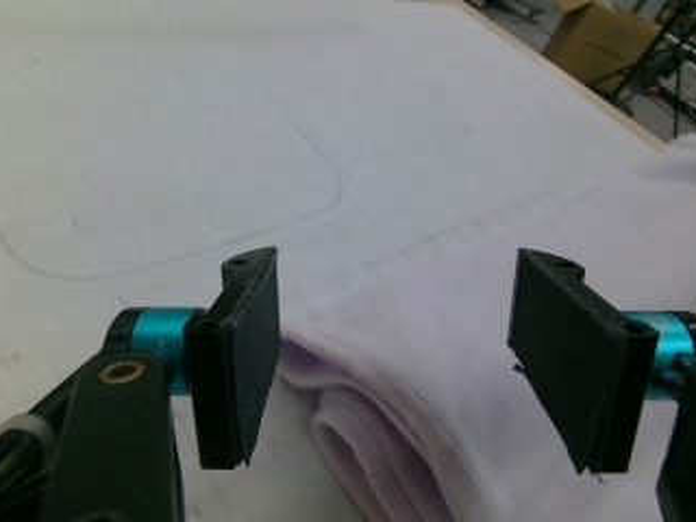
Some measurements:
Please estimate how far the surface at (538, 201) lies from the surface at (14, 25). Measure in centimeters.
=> That's roughly 30.2 centimeters.
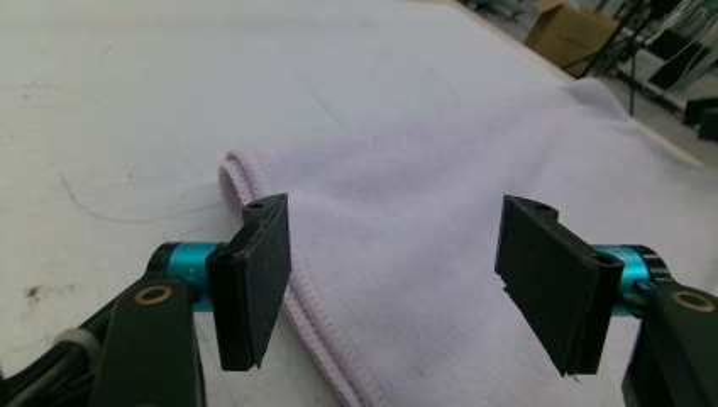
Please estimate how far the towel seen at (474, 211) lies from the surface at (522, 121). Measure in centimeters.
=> That's roughly 13.0 centimeters.
